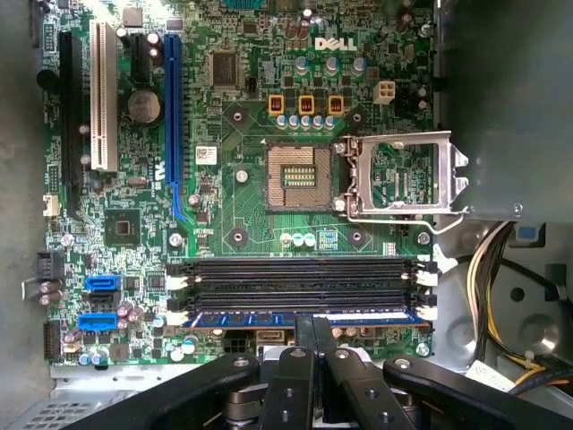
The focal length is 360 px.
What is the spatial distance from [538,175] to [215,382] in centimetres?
15.1

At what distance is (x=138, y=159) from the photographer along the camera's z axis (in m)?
0.219

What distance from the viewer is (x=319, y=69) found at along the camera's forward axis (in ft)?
0.730

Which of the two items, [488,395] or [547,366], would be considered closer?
[488,395]

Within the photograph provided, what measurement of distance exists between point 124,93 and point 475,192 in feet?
0.708

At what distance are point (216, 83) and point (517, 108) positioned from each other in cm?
16.4

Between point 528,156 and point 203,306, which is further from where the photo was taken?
point 203,306

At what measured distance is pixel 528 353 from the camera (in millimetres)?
213

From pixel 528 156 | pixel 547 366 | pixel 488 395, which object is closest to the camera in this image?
pixel 488 395

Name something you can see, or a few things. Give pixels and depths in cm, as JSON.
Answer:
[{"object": "ram", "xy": [269, 319], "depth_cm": 20.6}, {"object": "motherboard", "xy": [243, 193], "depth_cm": 22.3}]

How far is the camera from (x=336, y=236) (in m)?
0.225

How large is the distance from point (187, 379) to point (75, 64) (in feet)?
0.667

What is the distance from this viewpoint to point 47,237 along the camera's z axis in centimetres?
21.9

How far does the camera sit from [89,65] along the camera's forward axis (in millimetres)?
215

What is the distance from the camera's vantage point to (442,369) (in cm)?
10.5

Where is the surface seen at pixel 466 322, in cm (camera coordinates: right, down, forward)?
(12.4, 7.2, 24.1)

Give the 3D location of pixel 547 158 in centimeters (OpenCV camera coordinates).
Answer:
(10.7, -2.5, 14.4)

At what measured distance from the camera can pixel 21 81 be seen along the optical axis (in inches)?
7.94
